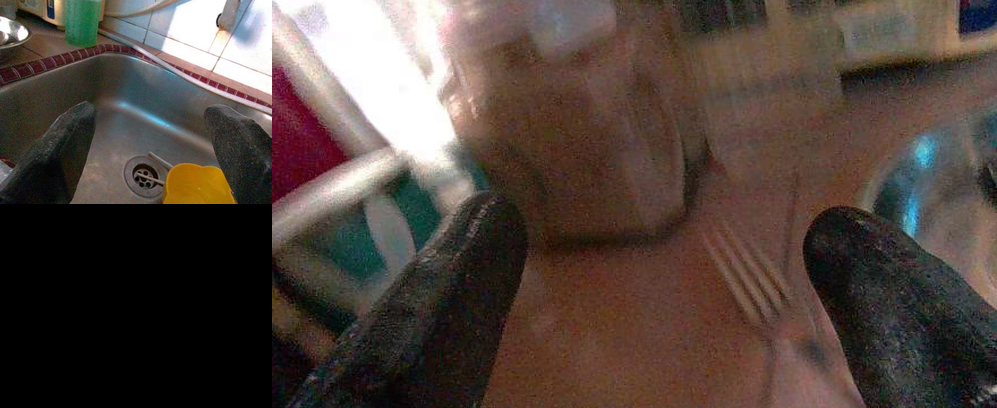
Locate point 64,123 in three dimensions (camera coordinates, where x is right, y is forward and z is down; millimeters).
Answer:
(-29, 70, 10)

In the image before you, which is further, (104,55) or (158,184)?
(104,55)

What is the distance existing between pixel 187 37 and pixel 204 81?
125mm

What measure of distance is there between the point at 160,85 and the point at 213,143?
30.0 cm

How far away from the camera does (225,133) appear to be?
80 mm

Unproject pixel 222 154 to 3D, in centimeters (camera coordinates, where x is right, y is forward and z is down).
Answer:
(4.1, 8.1, 2.6)

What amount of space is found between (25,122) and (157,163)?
245mm

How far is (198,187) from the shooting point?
0.27 m

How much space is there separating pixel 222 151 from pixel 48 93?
0.26 m

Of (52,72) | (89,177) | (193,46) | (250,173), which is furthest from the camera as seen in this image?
(193,46)

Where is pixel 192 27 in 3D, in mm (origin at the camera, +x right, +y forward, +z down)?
(132, 395, -167)

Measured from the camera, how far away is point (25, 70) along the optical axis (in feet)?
0.72

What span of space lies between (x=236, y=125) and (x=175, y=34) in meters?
0.39

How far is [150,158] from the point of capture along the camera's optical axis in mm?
348

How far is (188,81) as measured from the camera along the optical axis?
35.5 cm

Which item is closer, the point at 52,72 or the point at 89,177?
the point at 52,72

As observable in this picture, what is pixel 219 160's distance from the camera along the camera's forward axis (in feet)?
0.27

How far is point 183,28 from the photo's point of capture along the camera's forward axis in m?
0.41

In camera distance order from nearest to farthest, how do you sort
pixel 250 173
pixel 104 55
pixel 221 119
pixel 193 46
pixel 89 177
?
pixel 250 173 < pixel 221 119 < pixel 89 177 < pixel 104 55 < pixel 193 46

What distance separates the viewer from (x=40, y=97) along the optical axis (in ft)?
0.82

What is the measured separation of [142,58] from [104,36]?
0.11 m

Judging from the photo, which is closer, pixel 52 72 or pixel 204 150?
pixel 52 72

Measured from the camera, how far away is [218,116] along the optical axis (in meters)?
0.09
